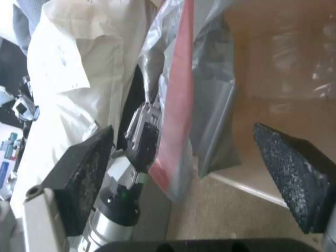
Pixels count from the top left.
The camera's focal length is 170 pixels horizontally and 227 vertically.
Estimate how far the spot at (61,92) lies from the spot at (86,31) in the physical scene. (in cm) Roughly 11.0cm.
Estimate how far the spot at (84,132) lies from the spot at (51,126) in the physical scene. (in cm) Roughly 6.7cm.
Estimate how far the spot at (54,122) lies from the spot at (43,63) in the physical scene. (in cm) Roughly 9.0cm.
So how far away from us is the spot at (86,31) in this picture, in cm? 31.9cm, roughly.
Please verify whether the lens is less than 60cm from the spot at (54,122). yes
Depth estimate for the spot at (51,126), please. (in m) The camera is 0.352m from the spot at (51,126).
